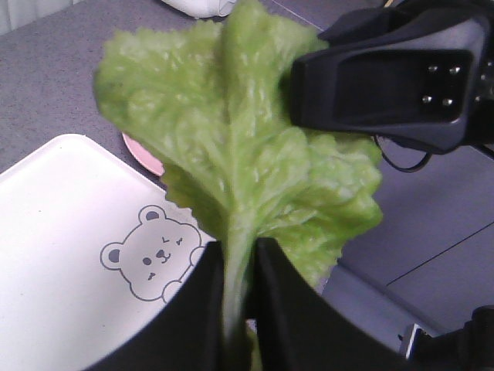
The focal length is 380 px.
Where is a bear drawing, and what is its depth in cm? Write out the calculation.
Location: (162, 249)
Edge pixels: (127, 282), (185, 223)
Size in pixels = sqrt((185 - 127)**2 + (282 - 223)**2) = 83 px
Physical size ~ 10.3 cm
Depth = focal length * physical size / size in pixels = 380 * 10.3 / 83 = 47.2 cm
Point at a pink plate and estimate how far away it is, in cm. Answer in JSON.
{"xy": [153, 168], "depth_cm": 53.1}
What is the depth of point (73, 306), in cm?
41.5
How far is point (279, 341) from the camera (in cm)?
7.6
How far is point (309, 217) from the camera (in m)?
0.122
